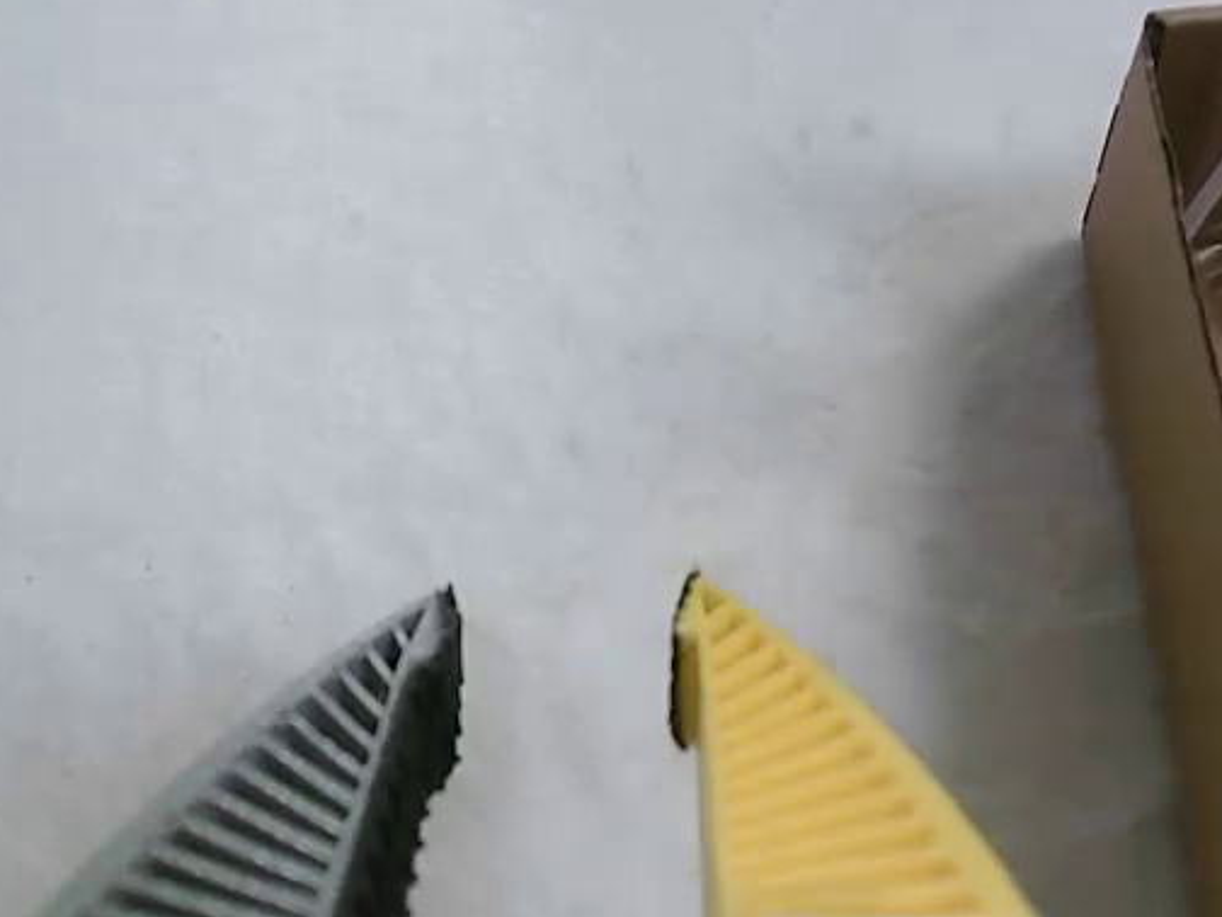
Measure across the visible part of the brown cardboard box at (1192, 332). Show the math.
Real span ≈ 13.8 cm
Edge pixels: (1192, 10), (1192, 864)
Span in the image = 864 - 10 = 854 px
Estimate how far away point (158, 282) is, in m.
0.268
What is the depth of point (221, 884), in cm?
8.8
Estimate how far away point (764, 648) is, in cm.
12.1
